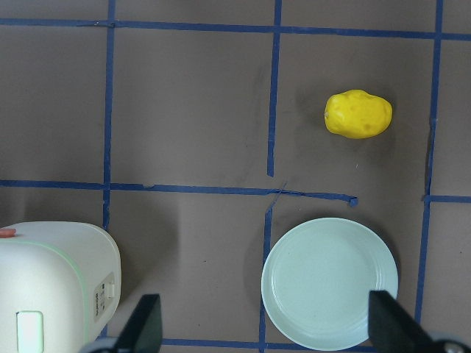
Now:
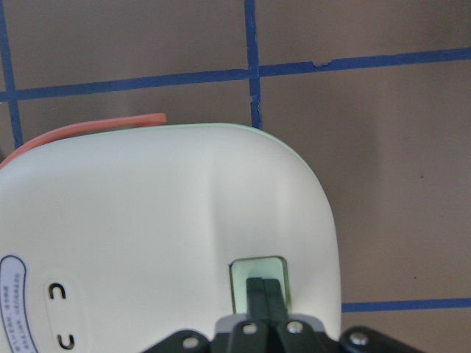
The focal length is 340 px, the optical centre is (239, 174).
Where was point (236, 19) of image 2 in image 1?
[98, 153]
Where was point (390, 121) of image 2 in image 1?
[187, 225]
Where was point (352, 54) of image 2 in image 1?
[166, 182]
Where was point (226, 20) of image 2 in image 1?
[92, 153]
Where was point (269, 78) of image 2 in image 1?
[116, 191]
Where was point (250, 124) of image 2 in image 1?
[101, 218]
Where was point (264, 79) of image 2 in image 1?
[112, 191]
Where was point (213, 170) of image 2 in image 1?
[19, 269]
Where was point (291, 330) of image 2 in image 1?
on the gripper
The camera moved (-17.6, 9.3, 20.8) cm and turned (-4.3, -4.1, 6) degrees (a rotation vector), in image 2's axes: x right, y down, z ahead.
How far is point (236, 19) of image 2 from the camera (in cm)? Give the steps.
Same point in image 1: (98, 153)
Lens distortion: small
Corrected for the turn = (98, 153) rotated by (4.3, 4.1, -6) degrees = (122, 142)
Disparity in y = 142 - 19 = 123 px
Pixels from centre = 142 - 174 = -32 px
Depth = (focal length × move down - pixels from centre × move ahead) / disparity = (340 × 9.3 - (-32) × 20.8) / 123 = (3162 - (-665.6)) / 123 = 3827.6 / 123 = 31.1 cm
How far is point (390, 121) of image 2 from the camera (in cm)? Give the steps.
Same point in image 1: (187, 225)
Lens distortion: small
Corrected for the turn = (187, 225) rotated by (4.3, 4.1, -6) degrees = (216, 203)
Disparity in x = 216 - 390 = -174 px
Pixels from centre = 216 - 239 = -23 px
Depth = (focal length × move right - pixels from centre × move ahead) / disparity = (340 × (-17.6) - (-23) × 20.8) / (-174) = (-5984 - (-478.4)) / (-174) = -5505.6 / (-174) = 31.6 cm
